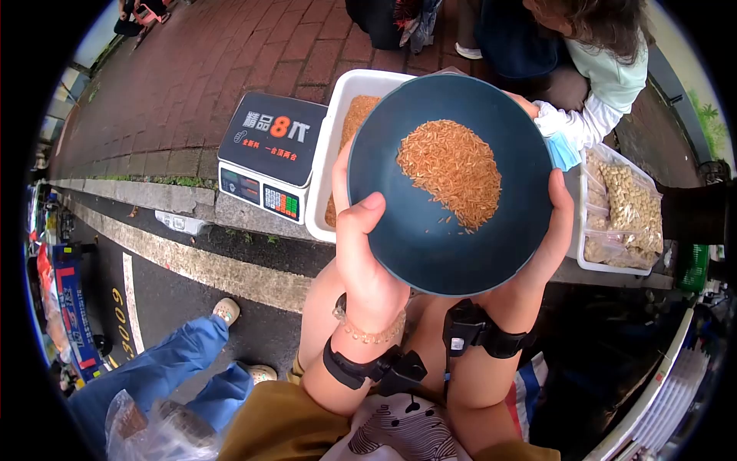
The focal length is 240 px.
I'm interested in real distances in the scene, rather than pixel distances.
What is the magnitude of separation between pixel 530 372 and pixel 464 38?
1.209 m

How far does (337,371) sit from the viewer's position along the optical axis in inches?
7.59

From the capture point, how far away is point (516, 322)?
18.4 centimetres

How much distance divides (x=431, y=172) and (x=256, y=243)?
31.72 inches

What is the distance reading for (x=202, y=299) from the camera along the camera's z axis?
80.8 cm

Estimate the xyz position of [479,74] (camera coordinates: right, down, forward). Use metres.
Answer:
(0.328, -0.568, 0.624)

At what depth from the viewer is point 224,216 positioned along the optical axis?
2.179ft

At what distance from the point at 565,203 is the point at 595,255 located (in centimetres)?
63.1

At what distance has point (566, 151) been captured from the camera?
0.359 m

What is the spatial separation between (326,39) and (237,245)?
87.8cm

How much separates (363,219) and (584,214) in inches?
26.75

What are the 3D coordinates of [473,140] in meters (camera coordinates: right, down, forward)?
(0.080, -0.089, 0.191)

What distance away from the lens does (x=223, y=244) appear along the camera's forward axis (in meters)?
0.813

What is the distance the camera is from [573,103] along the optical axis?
33.1 centimetres

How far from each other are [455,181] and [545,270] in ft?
0.356

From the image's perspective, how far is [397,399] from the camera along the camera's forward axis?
31.1cm

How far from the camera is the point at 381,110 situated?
0.140 metres

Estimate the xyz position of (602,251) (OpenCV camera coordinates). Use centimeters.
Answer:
(65.3, 4.1, 48.1)
